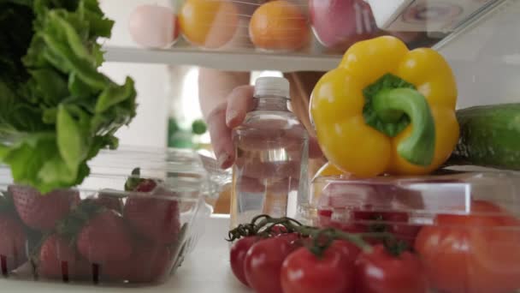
gripper aperture needed for the clear plastic water bottle near (268, 156)?
A. 3 cm B. 6 cm C. 2 cm D. 1 cm
Answer: B. 6 cm
Please determine how far apart the yellow bell pepper near (387, 110) and the red strawberry near (42, 206) are.
A. 67 cm B. 22 cm C. 38 cm
Answer: B. 22 cm
I'm wondering whether the yellow bell pepper near (387, 110) is less wide than 6 cm.
A. Yes B. No
Answer: B. No
distance the red tomato near (240, 256) and the bottle cap near (272, 86)
A. 15 cm B. 28 cm C. 53 cm D. 8 cm
Answer: A. 15 cm
Estimate depth: the red strawberry near (42, 206).
A. 22 cm B. 43 cm
Answer: B. 43 cm
